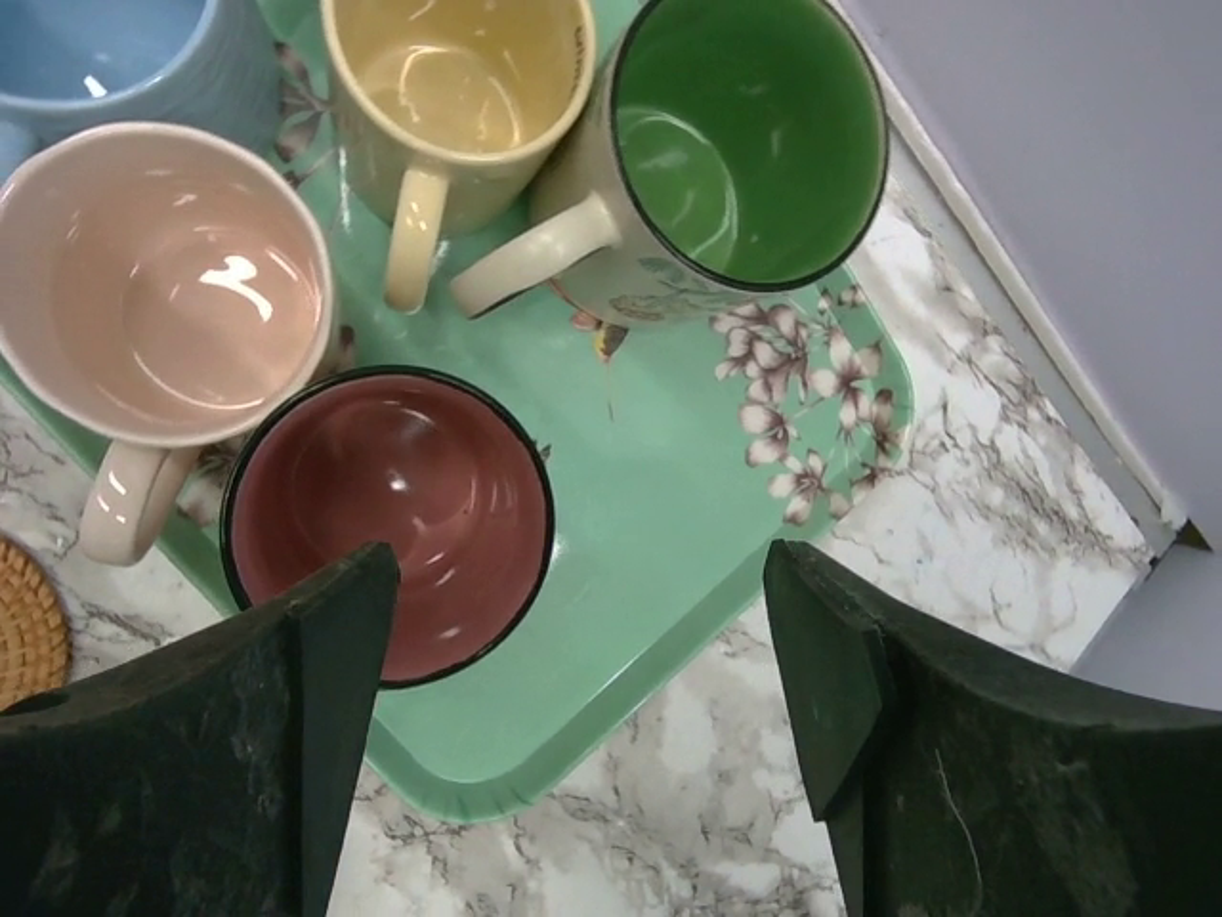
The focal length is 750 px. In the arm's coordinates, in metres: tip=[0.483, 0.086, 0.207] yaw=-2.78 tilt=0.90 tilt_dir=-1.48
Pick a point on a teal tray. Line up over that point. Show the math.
Teal tray: at (694, 444)
Where the gripper would land: (457, 497)
Gap right in the image ≈ 0.112 m
Gap up in the image ≈ 0.022 m
Image right, in the arm's axes = (cos(yaw), sin(yaw)) = (cos(-2.78), sin(-2.78)) = (-0.935, -0.354)
Image up, in the arm's axes = (-sin(yaw), cos(yaw)) = (0.354, -0.935)
Move = gap right × image right + gap up × image up = 0.112 × (-0.935, -0.354) + 0.022 × (0.354, -0.935) = (-0.097, -0.060) m
Goal = tip + move = (0.483, 0.086) + (-0.097, -0.060) = (0.386, 0.026) m
Distance to move = √((-0.097)² + (-0.060)²) = 0.114 m
Already lined up (within 0.02 m)? 0.114 ≥ 0.02, so no
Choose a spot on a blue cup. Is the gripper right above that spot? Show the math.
Blue cup: at (83, 62)
Where the gripper would land: (457, 497)
Gap right in the image ≈ -0.131 m
Gap up in the image ≈ 0.159 m
Image right, in the arm's axes = (cos(yaw), sin(yaw)) = (cos(-2.78), sin(-2.78)) = (-0.935, -0.354)
Image up, in the arm's axes = (-sin(yaw), cos(yaw)) = (0.354, -0.935)
Move = gap right × image right + gap up × image up = -0.131 × (-0.935, -0.354) + 0.159 × (0.354, -0.935) = (0.179, -0.102) m
Goal = tip + move = (0.483, 0.086) + (0.179, -0.102) = (0.662, -0.016) m
Distance to move = √(0.179² + (-0.102)²) = 0.206 m
Lined up (within 0.02 m)? 0.206 ≥ 0.02, so no
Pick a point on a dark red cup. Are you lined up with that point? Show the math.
Dark red cup: at (401, 457)
Where the gripper would land: (457, 497)
Gap right in the image ≈ -0.022 m
Gap up in the image ≈ 0.017 m
Image right, in the arm's axes = (cos(yaw), sin(yaw)) = (cos(-2.78), sin(-2.78)) = (-0.935, -0.354)
Image up, in the arm's axes = (-sin(yaw), cos(yaw)) = (0.354, -0.935)
Move = gap right × image right + gap up × image up = -0.022 × (-0.935, -0.354) + 0.017 × (0.354, -0.935) = (0.027, -0.008) m
Goal = tip + move = (0.483, 0.086) + (0.027, -0.008) = (0.510, 0.078) m
Distance to move = √(0.027² + (-0.008)²) = 0.028 m
Lined up (within 0.02 m)? 0.028 ≥ 0.02, so no
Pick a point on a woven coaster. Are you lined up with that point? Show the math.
Woven coaster: at (35, 650)
Where the gripper would land: (457, 497)
Gap right in the image ≈ -0.153 m
Gap up in the image ≈ -0.053 m
Image right, in the arm's axes = (cos(yaw), sin(yaw)) = (cos(-2.78), sin(-2.78)) = (-0.935, -0.354)
Image up, in the arm's axes = (-sin(yaw), cos(yaw)) = (0.354, -0.935)
Move = gap right × image right + gap up × image up = -0.153 × (-0.935, -0.354) + (-0.053) × (0.354, -0.935) = (0.124, 0.104) m
Goal = tip + move = (0.483, 0.086) + (0.124, 0.104) = (0.607, 0.190) m
Distance to move = √(0.124² + 0.104²) = 0.162 m
Lined up (within 0.02 m)? 0.162 ≥ 0.02, so no
